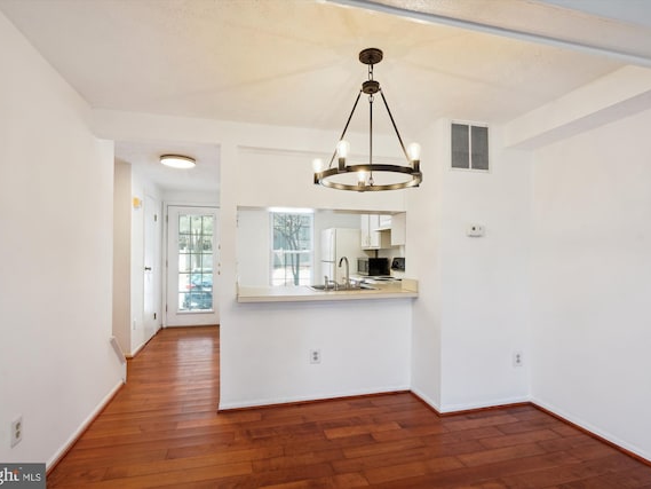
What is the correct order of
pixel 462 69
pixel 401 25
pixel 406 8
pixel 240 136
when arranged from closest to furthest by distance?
pixel 406 8 < pixel 401 25 < pixel 462 69 < pixel 240 136

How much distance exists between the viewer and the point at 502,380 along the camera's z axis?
10.1 ft

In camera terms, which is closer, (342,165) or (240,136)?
(342,165)

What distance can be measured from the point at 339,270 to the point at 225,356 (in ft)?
10.1

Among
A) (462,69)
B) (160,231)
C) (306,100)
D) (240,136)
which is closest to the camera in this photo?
(462,69)

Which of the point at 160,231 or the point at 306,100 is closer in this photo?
the point at 306,100

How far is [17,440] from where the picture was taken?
6.08ft

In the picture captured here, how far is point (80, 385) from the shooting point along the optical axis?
2614 mm

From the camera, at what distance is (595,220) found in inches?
101

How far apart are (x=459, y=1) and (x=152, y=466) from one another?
2.81 meters

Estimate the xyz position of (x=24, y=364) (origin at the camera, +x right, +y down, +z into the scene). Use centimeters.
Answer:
(-155, 62, 192)

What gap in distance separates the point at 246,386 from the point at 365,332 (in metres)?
1.13

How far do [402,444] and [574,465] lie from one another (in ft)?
3.43

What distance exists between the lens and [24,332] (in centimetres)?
192

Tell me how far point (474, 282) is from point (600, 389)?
1102 mm

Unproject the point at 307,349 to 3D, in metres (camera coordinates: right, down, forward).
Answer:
(-0.16, 0.92, 3.19)

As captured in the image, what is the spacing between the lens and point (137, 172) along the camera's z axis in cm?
467

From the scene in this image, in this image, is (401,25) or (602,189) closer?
(401,25)

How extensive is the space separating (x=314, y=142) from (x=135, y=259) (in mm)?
2960

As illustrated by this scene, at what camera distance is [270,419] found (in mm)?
2841

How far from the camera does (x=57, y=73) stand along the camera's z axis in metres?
2.25

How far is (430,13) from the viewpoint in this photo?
125cm

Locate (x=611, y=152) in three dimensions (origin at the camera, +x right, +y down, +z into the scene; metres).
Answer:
(1.97, -0.63, 2.47)
